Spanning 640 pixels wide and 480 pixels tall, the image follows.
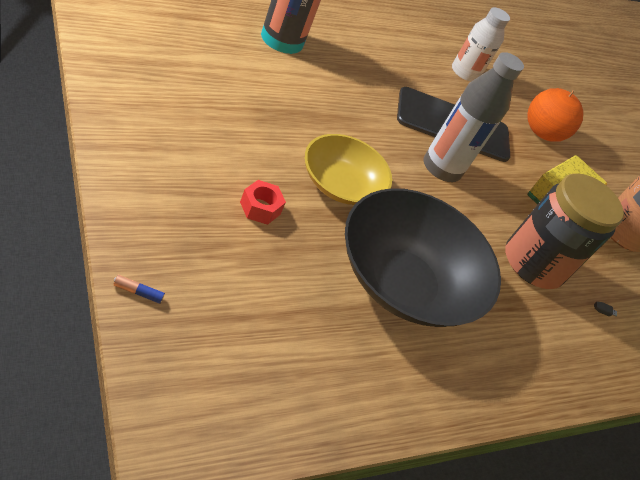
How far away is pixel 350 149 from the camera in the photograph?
0.814 metres

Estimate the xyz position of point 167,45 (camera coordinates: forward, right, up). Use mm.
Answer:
(848, -184, 235)

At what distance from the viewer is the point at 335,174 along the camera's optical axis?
79.7cm

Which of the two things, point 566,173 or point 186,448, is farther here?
point 566,173

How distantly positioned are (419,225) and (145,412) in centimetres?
35.8

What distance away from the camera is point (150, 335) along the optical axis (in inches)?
23.60

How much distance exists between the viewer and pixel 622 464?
1.494 meters

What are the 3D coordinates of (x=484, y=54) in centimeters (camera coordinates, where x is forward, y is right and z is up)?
(98.8, 23.2, 26.1)

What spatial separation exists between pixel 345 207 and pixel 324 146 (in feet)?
0.259

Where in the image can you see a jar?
[564, 231]

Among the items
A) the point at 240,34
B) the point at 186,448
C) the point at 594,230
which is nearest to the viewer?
the point at 186,448

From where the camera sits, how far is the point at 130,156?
0.718m

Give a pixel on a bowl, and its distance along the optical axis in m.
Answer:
(421, 258), 0.758 m

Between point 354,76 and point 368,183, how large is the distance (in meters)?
0.204

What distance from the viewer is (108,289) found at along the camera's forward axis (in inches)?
24.17

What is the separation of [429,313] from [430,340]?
29 millimetres

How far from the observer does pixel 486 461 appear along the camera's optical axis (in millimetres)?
1388

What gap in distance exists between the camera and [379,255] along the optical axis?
2.429ft

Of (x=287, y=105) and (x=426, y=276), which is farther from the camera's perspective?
(x=287, y=105)
